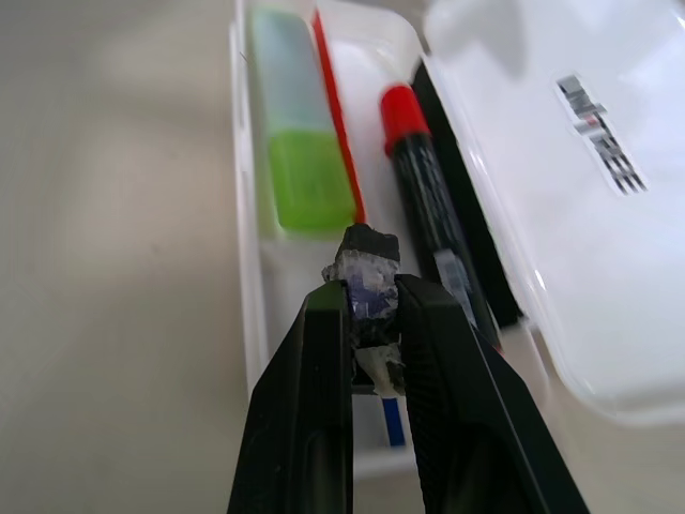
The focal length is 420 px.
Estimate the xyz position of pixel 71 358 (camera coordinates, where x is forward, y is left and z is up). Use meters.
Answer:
(0.113, 0.072, -0.027)

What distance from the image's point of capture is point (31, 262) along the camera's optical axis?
124 mm

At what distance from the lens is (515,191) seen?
0.555 ft

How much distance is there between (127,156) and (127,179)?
11 mm

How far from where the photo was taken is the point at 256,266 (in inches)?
5.65

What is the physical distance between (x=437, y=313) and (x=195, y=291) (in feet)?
0.278

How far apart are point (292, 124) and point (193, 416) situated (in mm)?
111

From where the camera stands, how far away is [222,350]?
124 millimetres

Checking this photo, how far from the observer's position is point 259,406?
2.50 inches

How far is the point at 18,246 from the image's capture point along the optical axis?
4.92 inches

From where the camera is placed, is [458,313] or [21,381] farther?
[21,381]

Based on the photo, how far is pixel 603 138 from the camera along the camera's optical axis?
14.9cm

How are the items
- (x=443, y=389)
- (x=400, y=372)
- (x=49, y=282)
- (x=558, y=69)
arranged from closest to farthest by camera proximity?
(x=443, y=389) → (x=400, y=372) → (x=49, y=282) → (x=558, y=69)

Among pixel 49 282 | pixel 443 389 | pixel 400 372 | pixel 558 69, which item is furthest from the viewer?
pixel 558 69

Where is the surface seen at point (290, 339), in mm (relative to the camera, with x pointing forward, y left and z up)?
(72, 8, -14)

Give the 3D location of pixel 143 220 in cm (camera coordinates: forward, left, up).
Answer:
(14.2, 6.6, 1.3)

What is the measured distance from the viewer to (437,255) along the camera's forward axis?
0.507ft

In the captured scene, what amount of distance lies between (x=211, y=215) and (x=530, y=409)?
4.78 inches

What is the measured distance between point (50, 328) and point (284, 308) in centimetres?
6.6

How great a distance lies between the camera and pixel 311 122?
0.170 meters

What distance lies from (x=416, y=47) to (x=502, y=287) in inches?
5.43

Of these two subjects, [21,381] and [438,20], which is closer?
[21,381]

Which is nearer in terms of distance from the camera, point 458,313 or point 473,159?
point 458,313
